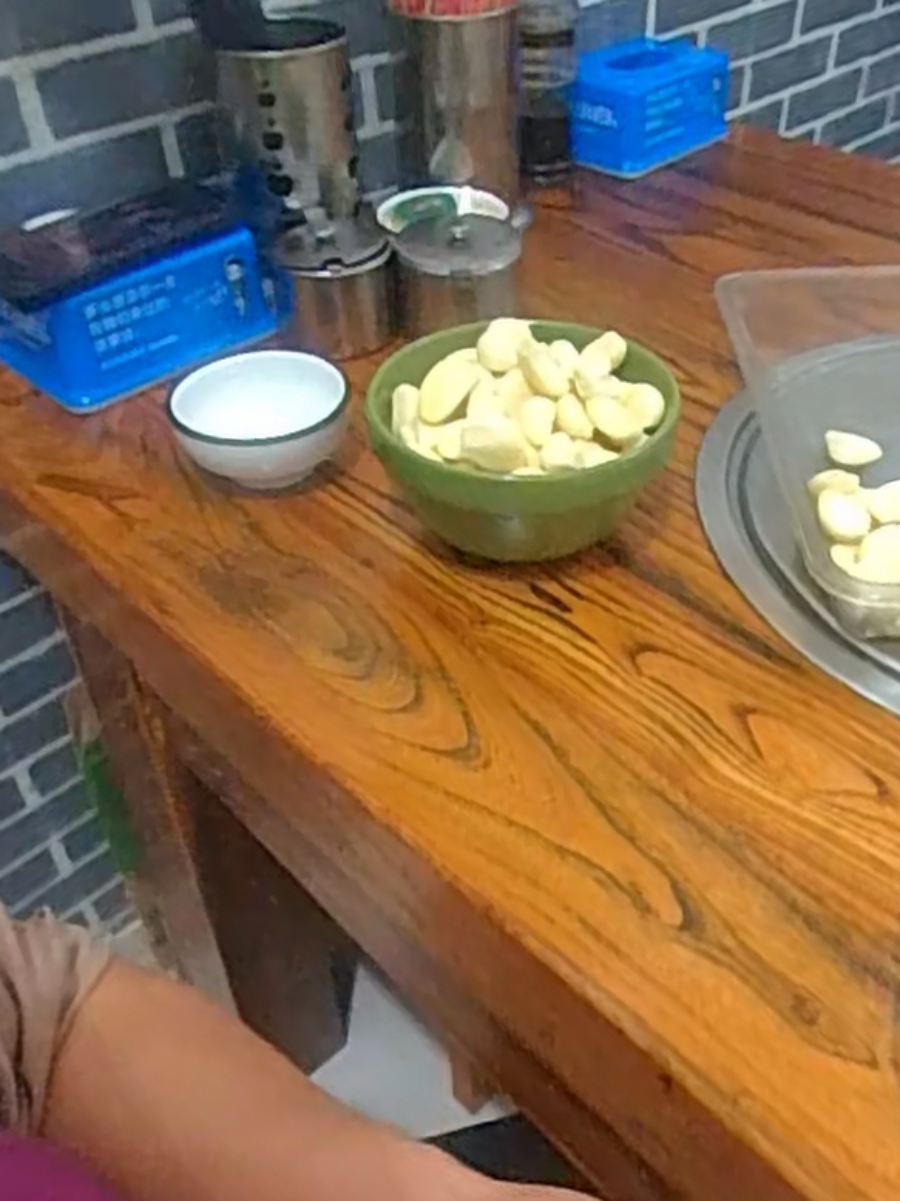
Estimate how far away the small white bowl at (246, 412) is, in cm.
59.4
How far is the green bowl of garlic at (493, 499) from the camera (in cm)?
53.6
